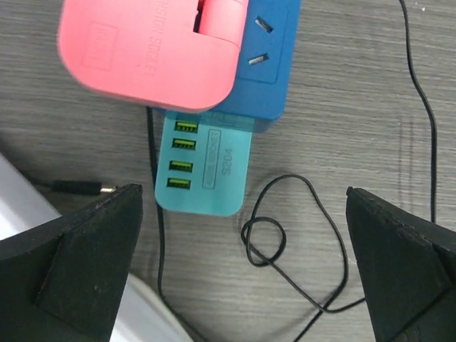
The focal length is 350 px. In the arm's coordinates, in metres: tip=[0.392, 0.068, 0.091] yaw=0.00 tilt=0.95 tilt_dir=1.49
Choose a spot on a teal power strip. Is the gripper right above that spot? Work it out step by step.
Teal power strip: at (203, 162)
Going straight down, the gripper lands at: (236, 190)
Offset right in the image ≈ -0.018 m
Offset up in the image ≈ 0.016 m
Image right, in the arm's axes = (cos(yaw), sin(yaw)) = (cos(0.00), sin(0.00)) = (1.000, 0.000)
Image up, in the arm's axes = (-sin(yaw), cos(yaw)) = (0.000, 1.000)
Move = offset right × image right + offset up × image up = -0.018 × (1.000, 0.000) + 0.016 × (0.000, 1.000) = (-0.018, 0.016) m
New position = tip + move = (0.392, 0.068) + (-0.018, 0.016) = (0.374, 0.084) m
Distance to move = √((-0.018)² + 0.016²) = 0.024 m
Lined up (within 0.02 m)? 0.024 ≥ 0.02, so no
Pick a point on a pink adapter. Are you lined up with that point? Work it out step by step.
Pink adapter: at (154, 11)
Going straight down, the gripper lands at: (236, 190)
Offset right in the image ≈ -0.033 m
Offset up in the image ≈ 0.060 m
Image right, in the arm's axes = (cos(yaw), sin(yaw)) = (cos(0.00), sin(0.00)) = (1.000, 0.000)
Image up, in the arm's axes = (-sin(yaw), cos(yaw)) = (0.000, 1.000)
Move = offset right × image right + offset up × image up = -0.033 × (1.000, 0.000) + 0.060 × (0.000, 1.000) = (-0.033, 0.060) m
New position = tip + move = (0.392, 0.068) + (-0.033, 0.060) = (0.359, 0.128) m
Distance to move = √((-0.033)² + 0.060²) = 0.068 m
Lined up (within 0.02 m)? 0.068 ≥ 0.02, so no
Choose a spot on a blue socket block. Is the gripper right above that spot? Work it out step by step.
Blue socket block: at (250, 108)
Going straight down, the gripper lands at: (236, 190)
Offset right in the image ≈ 0.000 m
Offset up in the image ≈ 0.033 m
Image right, in the arm's axes = (cos(yaw), sin(yaw)) = (cos(0.00), sin(0.00)) = (1.000, 0.000)
Image up, in the arm's axes = (-sin(yaw), cos(yaw)) = (0.000, 1.000)
Move = offset right × image right + offset up × image up = 0.000 × (1.000, 0.000) + 0.033 × (0.000, 1.000) = (0.000, 0.033) m
New position = tip + move = (0.392, 0.068) + (0.000, 0.033) = (0.392, 0.101) m
Distance to move = √(0.000² + 0.033²) = 0.033 m
Lined up (within 0.02 m)? 0.033 ≥ 0.02, so no
